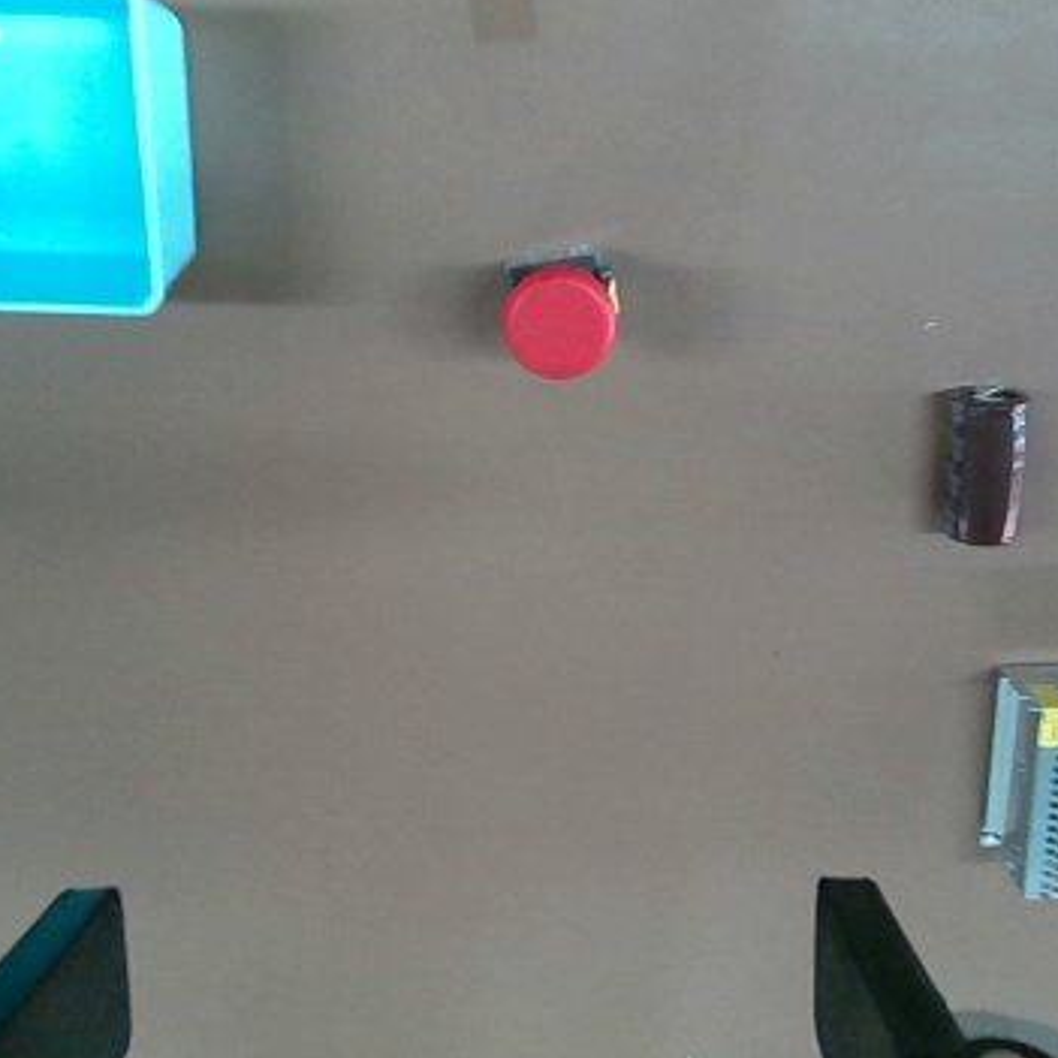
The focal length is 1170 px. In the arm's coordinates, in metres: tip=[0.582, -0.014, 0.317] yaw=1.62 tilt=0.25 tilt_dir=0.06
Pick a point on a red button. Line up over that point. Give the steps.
Red button: at (559, 314)
Going straight down, the gripper lands at: (522, 354)
Gap right in the image ≈ 0.015 m
Gap up in the image ≈ 0.031 m
Image right, in the arm's axes = (cos(yaw), sin(yaw)) = (cos(1.62), sin(1.62)) = (-0.049, 0.999)
Image up, in the arm's axes = (-sin(yaw), cos(yaw)) = (-0.999, -0.049)
Move = gap right × image right + gap up × image up = 0.015 × (-0.049, 0.999) + 0.031 × (-0.999, -0.049) = (-0.032, 0.013) m
Target = tip + move = (0.582, -0.014) + (-0.032, 0.013) = (0.550, -0.001) m
Distance to move = √((-0.032)² + 0.013²) = 0.035 m
Already lined up (within 0.02 m)? 0.035 ≥ 0.02, so no
